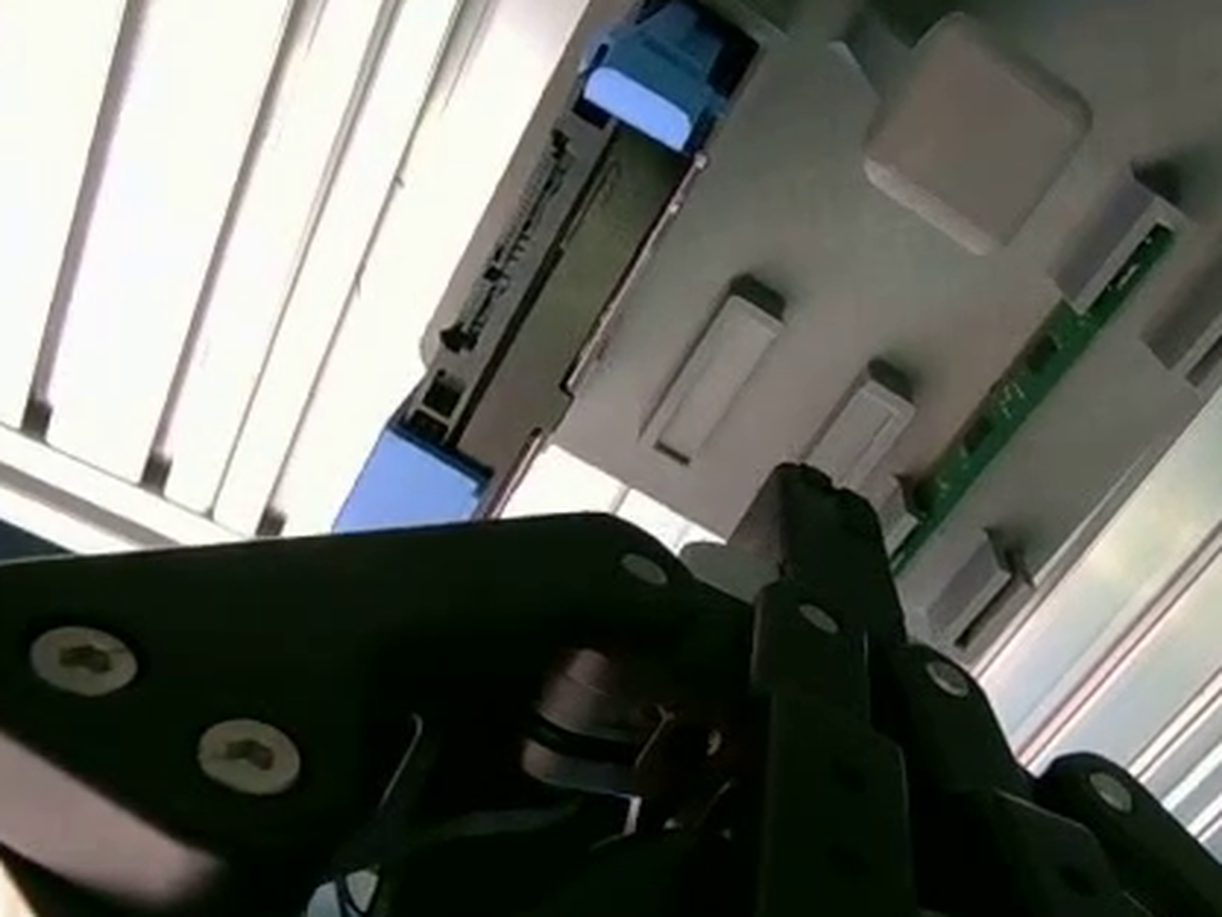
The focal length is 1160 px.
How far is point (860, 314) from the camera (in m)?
0.34
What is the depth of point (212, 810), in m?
0.07
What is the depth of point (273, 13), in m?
0.31
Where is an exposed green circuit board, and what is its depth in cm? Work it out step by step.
Position in the image: (1071, 329)
Edges: (918, 516), (1155, 226)
Apparent size = √((1155 - 918)² + (516 - 226)²) = 375 px
Real size ≈ 10.4 cm
Distance = focal length × real size / apparent size = 1160 × 10.4 / 375 = 32.2 cm
